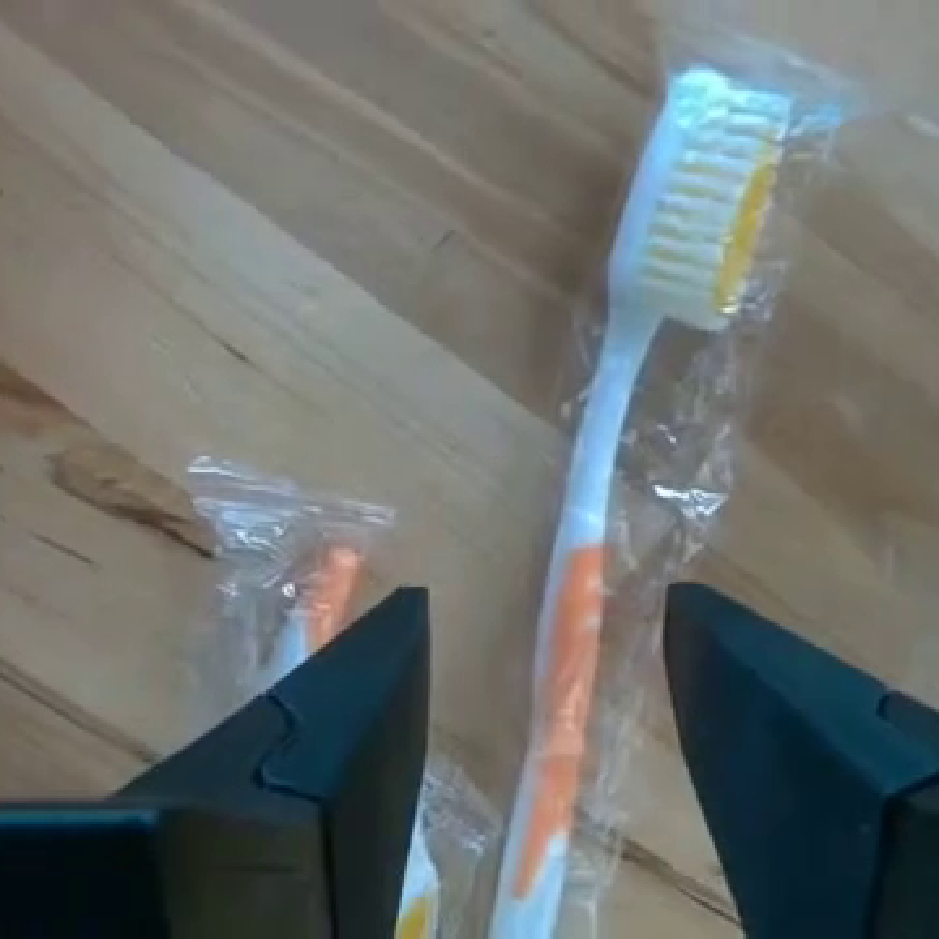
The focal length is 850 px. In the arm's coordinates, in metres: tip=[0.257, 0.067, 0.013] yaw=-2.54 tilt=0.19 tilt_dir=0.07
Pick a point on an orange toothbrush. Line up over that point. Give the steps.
Orange toothbrush: at (572, 627)
Where the gripper would land: (574, 554)
Offset right in the image ≈ 0.000 m
Offset up in the image ≈ -0.012 m
Image right, in the arm's axes = (cos(yaw), sin(yaw)) = (cos(-2.54), sin(-2.54)) = (-0.824, -0.566)
Image up, in the arm's axes = (-sin(yaw), cos(yaw)) = (0.566, -0.824)
Move = offset right × image right + offset up × image up = 0.000 × (-0.824, -0.566) + (-0.012) × (0.566, -0.824) = (-0.007, 0.010) m
Goal = tip + move = (0.257, 0.067) + (-0.007, 0.010) = (0.250, 0.077) m
Distance to move = √((-0.007)² + 0.010²) = 0.012 m
Lined up before moving (within 0.02 m)? 0.012 < 0.02, so yes
